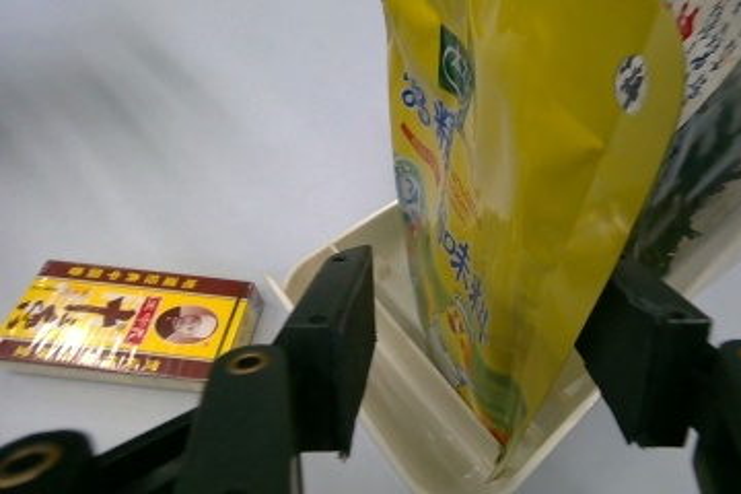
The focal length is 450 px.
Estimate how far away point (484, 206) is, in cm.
9.3
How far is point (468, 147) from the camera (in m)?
0.100
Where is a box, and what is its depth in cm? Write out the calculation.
Location: (108, 324)
Endpoints: (124, 381), (136, 271)
Apparent span = √((136 − 124)² + (381 − 271)²) = 111 px
True span ≈ 6.2 cm
Distance = focal length × true span / apparent span = 450 × 6.2 / 111 = 25.1 cm
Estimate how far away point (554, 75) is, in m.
0.070
